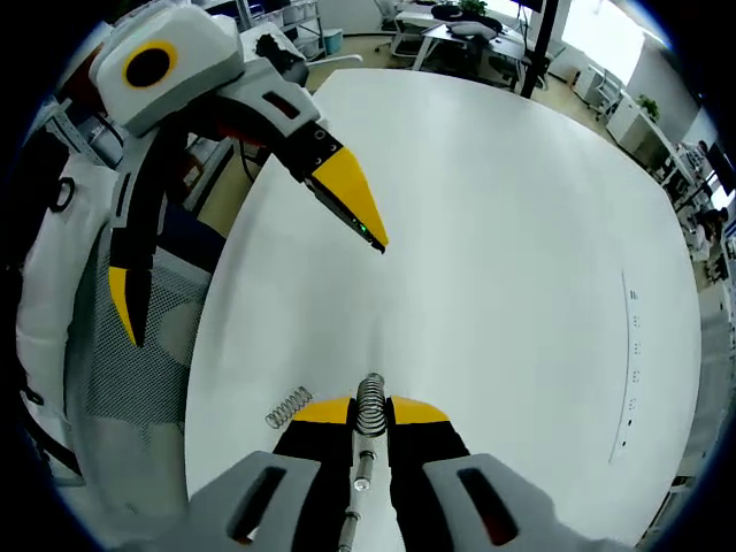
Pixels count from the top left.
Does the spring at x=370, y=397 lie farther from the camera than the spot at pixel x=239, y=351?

no

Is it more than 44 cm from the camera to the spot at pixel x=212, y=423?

no

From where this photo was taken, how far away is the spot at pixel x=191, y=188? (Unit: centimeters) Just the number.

113.7

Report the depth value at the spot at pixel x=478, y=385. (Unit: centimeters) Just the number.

19.9

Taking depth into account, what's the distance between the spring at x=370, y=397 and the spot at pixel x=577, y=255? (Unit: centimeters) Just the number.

31.3

